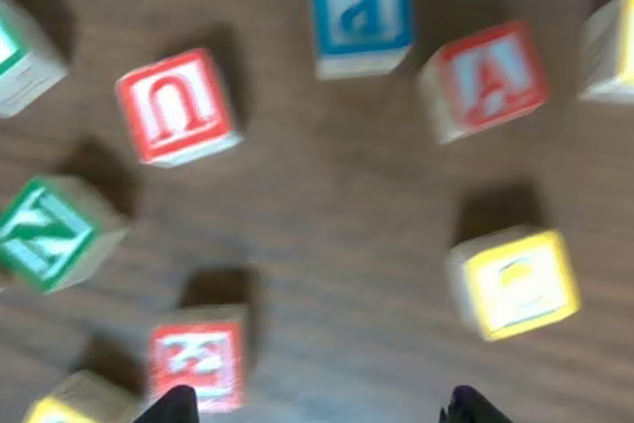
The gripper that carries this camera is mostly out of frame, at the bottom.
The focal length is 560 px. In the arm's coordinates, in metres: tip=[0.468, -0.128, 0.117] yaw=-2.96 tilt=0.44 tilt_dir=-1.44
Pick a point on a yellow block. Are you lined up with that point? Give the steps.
Yellow block: at (521, 282)
Where the gripper would land: (307, 303)
Offset right in the image ≈ 0.071 m
Offset up in the image ≈ 0.012 m
Image right, in the arm's axes = (cos(yaw), sin(yaw)) = (cos(-2.96), sin(-2.96)) = (-0.984, -0.181)
Image up, in the arm's axes = (-sin(yaw), cos(yaw)) = (0.181, -0.984)
Move = offset right · image right + offset up · image up = 0.071 · (-0.984, -0.181) + 0.012 · (0.181, -0.984) = (-0.068, -0.025) m
Goal = tip + move = (0.468, -0.128) + (-0.068, -0.025) = (0.400, -0.153) m
Distance to move = √((-0.068)² + (-0.025)²) = 0.072 m
Lined up (within 0.02 m)? 0.072 ≥ 0.02, so no
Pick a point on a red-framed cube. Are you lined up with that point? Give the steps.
Red-framed cube: at (172, 98)
Where the gripper would land: (307, 303)
Offset right in the image ≈ -0.045 m
Offset up in the image ≈ 0.072 m
Image right, in the arm's axes = (cos(yaw), sin(yaw)) = (cos(-2.96), sin(-2.96)) = (-0.984, -0.181)
Image up, in the arm's axes = (-sin(yaw), cos(yaw)) = (0.181, -0.984)
Move = offset right · image right + offset up · image up = -0.045 · (-0.984, -0.181) + 0.072 · (0.181, -0.984) = (0.057, -0.063) m
Goal = tip + move = (0.468, -0.128) + (0.057, -0.063) = (0.525, -0.191) m
Distance to move = √(0.057² + (-0.063)²) = 0.085 m
Lined up (within 0.02 m)? 0.085 ≥ 0.02, so no
